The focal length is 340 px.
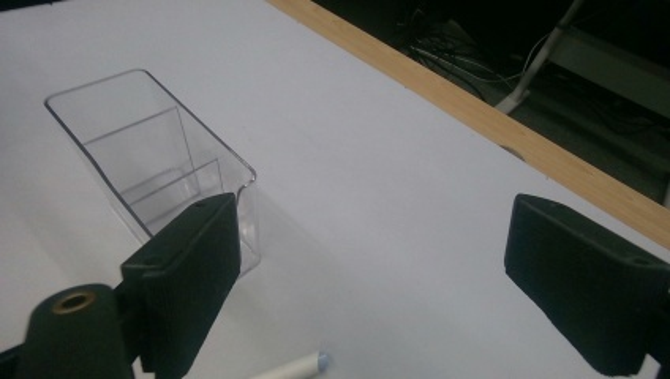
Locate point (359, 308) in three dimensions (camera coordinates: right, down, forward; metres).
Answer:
(0.019, 0.090, 0.257)

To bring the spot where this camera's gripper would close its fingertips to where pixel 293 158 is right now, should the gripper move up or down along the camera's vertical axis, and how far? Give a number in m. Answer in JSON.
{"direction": "up", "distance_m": 0.037}

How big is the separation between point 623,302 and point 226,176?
0.665ft

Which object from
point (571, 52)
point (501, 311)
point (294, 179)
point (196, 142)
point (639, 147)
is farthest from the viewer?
point (639, 147)

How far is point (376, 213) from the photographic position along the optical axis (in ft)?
1.04

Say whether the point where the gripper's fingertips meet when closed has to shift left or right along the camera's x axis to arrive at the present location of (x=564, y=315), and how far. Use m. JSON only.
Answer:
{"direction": "right", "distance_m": 0.041}

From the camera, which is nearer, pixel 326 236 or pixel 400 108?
pixel 326 236

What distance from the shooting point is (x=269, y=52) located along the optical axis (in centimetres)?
45.7

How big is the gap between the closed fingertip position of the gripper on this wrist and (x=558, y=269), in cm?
5.6

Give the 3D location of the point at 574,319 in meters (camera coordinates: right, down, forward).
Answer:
(0.050, 0.027, 0.072)

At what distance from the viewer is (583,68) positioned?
1.46m

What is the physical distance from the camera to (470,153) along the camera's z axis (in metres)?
0.39

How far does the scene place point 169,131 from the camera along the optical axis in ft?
0.81

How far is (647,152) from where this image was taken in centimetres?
166.0

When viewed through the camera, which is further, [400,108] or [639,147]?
[639,147]

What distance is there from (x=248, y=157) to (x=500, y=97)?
1.88 m

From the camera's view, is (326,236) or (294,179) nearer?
(326,236)

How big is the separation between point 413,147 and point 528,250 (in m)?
0.30

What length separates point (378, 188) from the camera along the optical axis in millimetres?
336

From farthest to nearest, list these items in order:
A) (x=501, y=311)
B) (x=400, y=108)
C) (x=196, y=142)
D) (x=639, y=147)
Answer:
(x=639, y=147) → (x=400, y=108) → (x=501, y=311) → (x=196, y=142)

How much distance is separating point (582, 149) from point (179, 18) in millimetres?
1835

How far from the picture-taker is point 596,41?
139.0cm

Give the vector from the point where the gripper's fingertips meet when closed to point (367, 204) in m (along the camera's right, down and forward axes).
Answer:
(0.022, 0.008, 0.209)

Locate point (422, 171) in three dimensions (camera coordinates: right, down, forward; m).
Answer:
(0.092, -0.019, 0.359)

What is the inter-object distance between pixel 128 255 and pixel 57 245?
0.05 m

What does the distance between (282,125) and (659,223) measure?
431mm

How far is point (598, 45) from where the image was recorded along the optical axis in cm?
138.9
